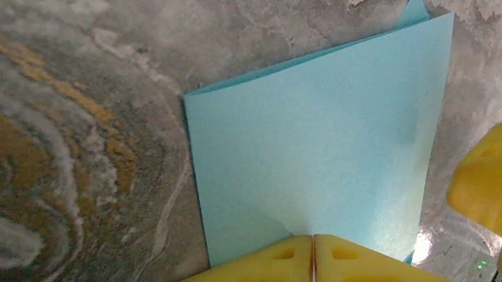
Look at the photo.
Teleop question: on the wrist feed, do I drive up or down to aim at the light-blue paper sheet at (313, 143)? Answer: To be aimed dead at the light-blue paper sheet, I should move in my camera view up.
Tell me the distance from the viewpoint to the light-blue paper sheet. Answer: The camera is separated from the light-blue paper sheet by 0.087 meters.
